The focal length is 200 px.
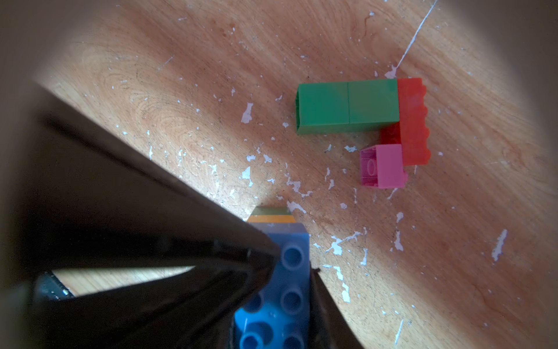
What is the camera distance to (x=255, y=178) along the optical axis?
0.598ft

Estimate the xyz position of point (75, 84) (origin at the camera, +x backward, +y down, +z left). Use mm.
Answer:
(-192, -80, 195)

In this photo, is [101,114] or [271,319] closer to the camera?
[271,319]

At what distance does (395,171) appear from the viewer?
148 mm

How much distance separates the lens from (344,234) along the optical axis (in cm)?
17.6

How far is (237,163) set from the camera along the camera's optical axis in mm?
184

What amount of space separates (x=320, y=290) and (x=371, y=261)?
12.2cm

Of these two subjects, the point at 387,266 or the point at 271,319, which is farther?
the point at 387,266

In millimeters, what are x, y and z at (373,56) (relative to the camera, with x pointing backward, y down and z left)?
(-185, -101, -94)

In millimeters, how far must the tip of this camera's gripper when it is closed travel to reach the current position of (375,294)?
129

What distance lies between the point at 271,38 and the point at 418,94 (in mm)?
136

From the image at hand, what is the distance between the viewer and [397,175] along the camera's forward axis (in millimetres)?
148

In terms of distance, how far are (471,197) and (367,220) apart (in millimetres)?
95

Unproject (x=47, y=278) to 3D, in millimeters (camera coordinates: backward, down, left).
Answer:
(-179, 92, 208)

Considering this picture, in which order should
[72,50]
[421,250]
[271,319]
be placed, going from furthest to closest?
[72,50], [421,250], [271,319]

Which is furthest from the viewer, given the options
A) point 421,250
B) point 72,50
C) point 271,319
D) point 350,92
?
point 72,50

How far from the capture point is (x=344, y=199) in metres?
0.178

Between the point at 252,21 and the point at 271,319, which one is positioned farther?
the point at 252,21

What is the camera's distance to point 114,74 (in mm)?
191

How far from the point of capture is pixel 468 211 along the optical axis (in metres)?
0.174

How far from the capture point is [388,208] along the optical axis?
0.579 feet

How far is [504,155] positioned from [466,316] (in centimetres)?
13.7

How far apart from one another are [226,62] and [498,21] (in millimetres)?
258

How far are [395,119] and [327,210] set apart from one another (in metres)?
0.088

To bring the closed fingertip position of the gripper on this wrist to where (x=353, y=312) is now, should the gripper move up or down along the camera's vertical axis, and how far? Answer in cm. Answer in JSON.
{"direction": "down", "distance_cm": 6.6}

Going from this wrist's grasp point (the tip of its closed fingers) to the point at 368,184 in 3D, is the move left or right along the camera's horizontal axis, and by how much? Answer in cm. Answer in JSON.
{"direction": "right", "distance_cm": 8.1}

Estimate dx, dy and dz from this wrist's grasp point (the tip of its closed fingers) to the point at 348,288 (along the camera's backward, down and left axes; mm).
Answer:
(-79, 47, -65)
